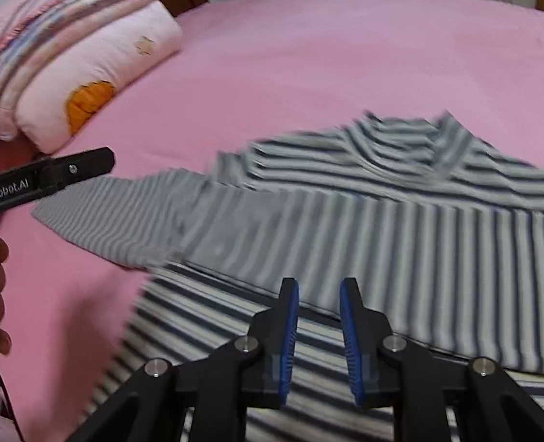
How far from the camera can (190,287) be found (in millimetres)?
270

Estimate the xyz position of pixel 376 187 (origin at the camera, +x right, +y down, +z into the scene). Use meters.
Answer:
(0.103, -0.033, 0.279)

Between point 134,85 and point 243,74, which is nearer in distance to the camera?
point 243,74

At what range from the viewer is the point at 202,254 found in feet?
0.94

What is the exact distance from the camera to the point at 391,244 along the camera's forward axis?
0.23 metres

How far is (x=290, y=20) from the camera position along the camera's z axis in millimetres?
831

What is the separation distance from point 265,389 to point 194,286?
218 millimetres

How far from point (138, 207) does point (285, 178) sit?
207 millimetres

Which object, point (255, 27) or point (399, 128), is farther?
point (255, 27)

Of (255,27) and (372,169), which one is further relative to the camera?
(255,27)

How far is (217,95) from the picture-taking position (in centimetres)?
53.7

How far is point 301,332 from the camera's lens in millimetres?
217

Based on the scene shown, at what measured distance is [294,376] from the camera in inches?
7.79

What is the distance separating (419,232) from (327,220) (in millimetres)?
85

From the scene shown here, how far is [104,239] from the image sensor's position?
1.171ft

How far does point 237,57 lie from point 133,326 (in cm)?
65.1

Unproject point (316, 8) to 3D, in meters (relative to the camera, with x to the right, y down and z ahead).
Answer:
(0.133, -0.768, 0.870)

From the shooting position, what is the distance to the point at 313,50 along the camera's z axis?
1.887ft

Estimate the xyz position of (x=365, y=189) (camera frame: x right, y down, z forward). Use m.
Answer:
(0.092, -0.031, 0.282)

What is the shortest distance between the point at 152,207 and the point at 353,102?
31.4 cm

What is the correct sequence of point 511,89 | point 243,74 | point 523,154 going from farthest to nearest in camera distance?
1. point 243,74
2. point 511,89
3. point 523,154

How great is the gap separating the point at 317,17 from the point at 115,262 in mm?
892

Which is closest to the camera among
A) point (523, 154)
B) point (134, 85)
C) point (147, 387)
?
point (147, 387)
